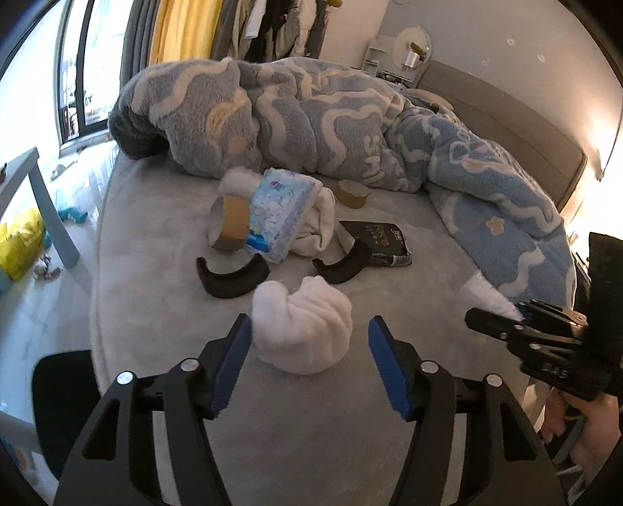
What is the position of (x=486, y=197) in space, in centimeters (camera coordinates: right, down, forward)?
(27.1, -9.2, 28.5)

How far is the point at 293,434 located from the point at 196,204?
0.726ft

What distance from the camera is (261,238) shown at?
18.2 cm

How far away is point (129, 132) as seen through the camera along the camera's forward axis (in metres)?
0.195

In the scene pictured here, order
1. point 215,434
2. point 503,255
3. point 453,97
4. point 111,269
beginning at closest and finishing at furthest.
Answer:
point 215,434 → point 111,269 → point 503,255 → point 453,97

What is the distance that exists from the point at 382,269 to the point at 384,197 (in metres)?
0.184

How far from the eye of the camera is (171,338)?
127 millimetres

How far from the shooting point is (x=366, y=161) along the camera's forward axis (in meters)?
0.329

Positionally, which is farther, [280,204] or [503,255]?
[503,255]

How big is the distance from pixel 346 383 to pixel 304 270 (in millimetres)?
97

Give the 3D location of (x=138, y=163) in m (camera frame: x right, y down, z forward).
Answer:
(-0.248, -0.137, 0.261)

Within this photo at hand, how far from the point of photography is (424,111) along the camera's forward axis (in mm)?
422

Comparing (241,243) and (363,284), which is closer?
(241,243)

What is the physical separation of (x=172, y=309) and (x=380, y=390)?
0.146 m

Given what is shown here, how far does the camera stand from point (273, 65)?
27.0 centimetres

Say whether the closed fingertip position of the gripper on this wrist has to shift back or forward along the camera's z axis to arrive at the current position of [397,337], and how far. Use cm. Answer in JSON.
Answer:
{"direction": "forward", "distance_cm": 3.5}

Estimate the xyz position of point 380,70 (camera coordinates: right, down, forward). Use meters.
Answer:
(0.709, -1.869, 1.762)

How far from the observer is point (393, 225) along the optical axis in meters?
0.259

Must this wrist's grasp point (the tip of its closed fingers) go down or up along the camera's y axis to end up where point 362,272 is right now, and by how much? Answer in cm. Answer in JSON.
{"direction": "up", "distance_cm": 2.2}

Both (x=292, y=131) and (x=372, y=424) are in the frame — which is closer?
(x=372, y=424)

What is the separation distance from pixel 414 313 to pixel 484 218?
0.228 meters

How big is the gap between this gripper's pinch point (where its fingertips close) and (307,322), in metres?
0.022

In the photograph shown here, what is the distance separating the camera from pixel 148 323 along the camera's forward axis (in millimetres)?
129

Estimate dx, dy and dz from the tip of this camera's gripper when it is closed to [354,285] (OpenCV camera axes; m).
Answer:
(0.038, -0.012, 0.067)

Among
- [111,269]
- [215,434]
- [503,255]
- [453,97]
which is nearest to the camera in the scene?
[215,434]

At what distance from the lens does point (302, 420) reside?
11.0 cm

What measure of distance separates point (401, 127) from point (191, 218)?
40.3 centimetres
